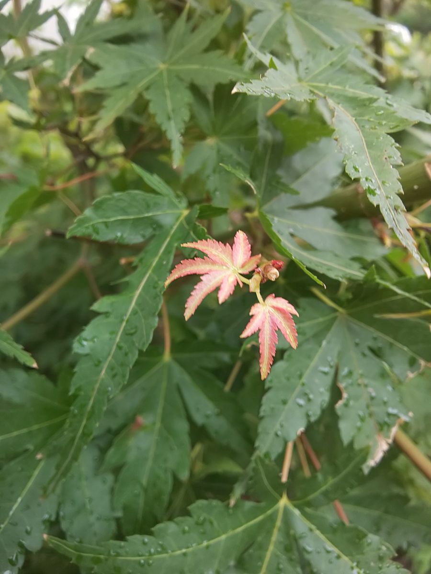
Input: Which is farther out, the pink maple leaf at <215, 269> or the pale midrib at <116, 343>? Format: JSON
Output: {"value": "pale midrib"}
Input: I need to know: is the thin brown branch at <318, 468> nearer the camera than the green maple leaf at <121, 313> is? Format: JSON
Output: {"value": false}
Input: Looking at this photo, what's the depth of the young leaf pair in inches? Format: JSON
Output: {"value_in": 5.1}
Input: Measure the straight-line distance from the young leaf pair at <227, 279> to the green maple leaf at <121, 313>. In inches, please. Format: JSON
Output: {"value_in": 1.7}
